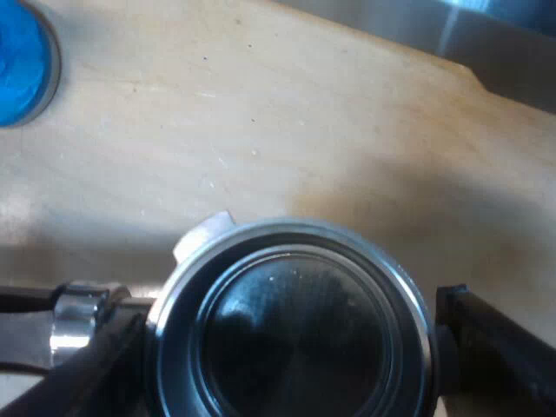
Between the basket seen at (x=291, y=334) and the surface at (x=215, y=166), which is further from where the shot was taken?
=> The surface at (x=215, y=166)
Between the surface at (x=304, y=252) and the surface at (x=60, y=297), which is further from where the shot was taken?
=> The surface at (x=60, y=297)
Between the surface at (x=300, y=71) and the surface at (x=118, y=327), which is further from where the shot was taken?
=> The surface at (x=300, y=71)
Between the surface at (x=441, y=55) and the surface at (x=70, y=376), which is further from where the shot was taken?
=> The surface at (x=441, y=55)
